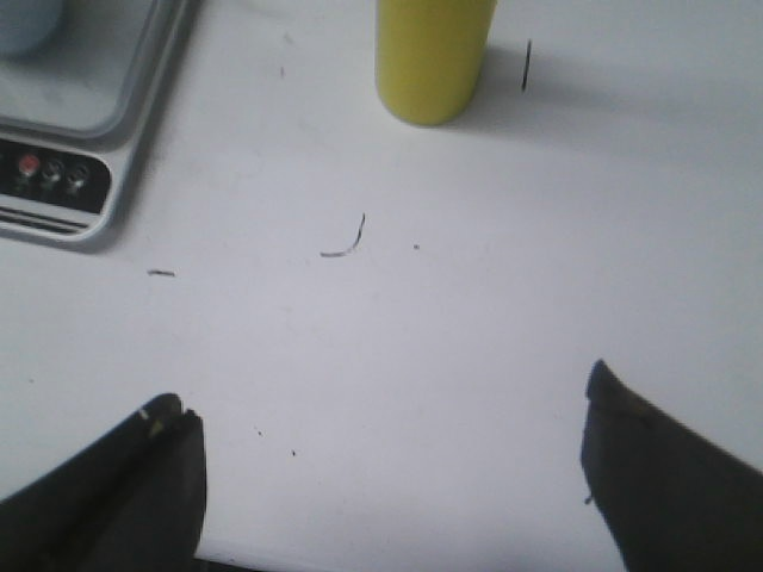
<question>alignment move for the scale @ (80, 95)?
[A] right 18 cm, then up 5 cm
[B] right 18 cm, then down 5 cm
[C] left 18 cm, then up 5 cm
[D] left 18 cm, then down 5 cm</question>
<answer>[C]</answer>
<question>What's the horizontal offset of the cup @ (430, 41) from the tool tip in this view?
[A] right 2 cm
[B] left 2 cm</question>
<answer>[A]</answer>
<question>tell me up or down in the wrist image to point at the cup @ (430, 41)
[A] down
[B] up</question>
<answer>[B]</answer>
<question>If the gripper moves 33 cm in the direction it points, is it still short of the scale @ (80, 95), or not?
[A] No
[B] Yes</question>
<answer>[A]</answer>
<question>Report the distance the cup @ (430, 41) lies ahead of the fingertips along the gripper's heading.
[A] 23 cm
[B] 14 cm
[C] 36 cm</question>
<answer>[A]</answer>
